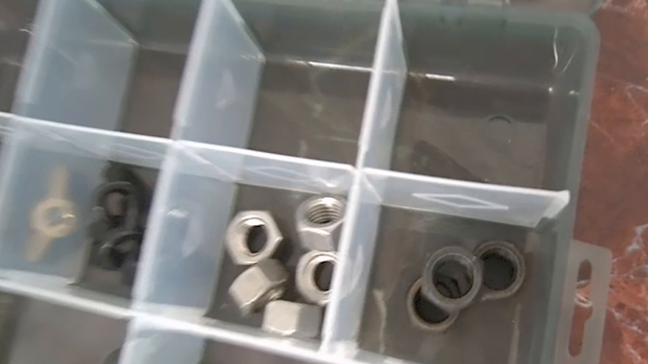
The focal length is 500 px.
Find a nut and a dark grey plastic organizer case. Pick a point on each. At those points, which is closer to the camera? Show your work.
Nut: at (261, 285), depth ~ 21.1 cm
Dark grey plastic organizer case: at (413, 107), depth ~ 23.4 cm
Comparison: 21.1 < 23.4
Closer to the camera: nut
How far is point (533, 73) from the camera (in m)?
0.22
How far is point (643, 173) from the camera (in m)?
0.22
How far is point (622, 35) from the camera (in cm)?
22.6
